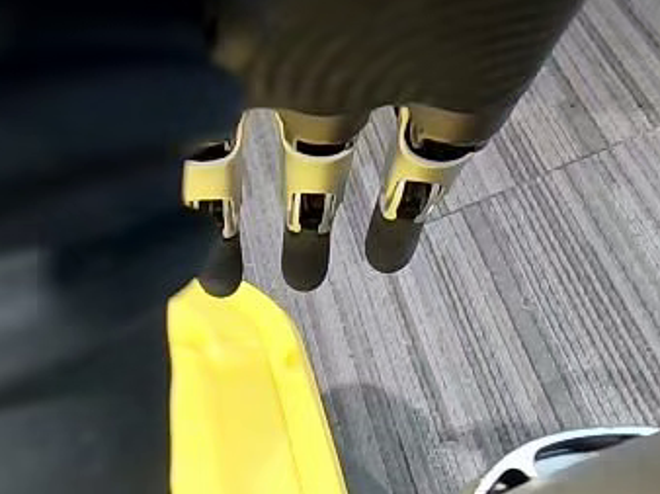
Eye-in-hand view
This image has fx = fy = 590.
**Give the 3D distance separating the spot at pixel x=200, y=239 and the spot at pixel x=377, y=79.
1. 2.1 cm 2. 4.2 cm 3. 8.2 cm**
2

**What distance separates the spot at pixel x=483, y=143 from the camera?
1. 47.6 cm 2. 91.6 cm 3. 24.8 cm 4. 12.9 cm**
4

**How far does the spot at pixel x=424, y=258 lie from the point of view of this shot?
1. 709.5 cm 2. 146.7 cm 3. 66.7 cm 4. 322.6 cm**
3

**In three-dimensional space, how far apart are the spot at pixel x=625, y=196 and the spot at pixel x=38, y=305?
1. 14.2 cm 2. 30.6 cm 3. 66.3 cm 4. 6.5 cm**
3

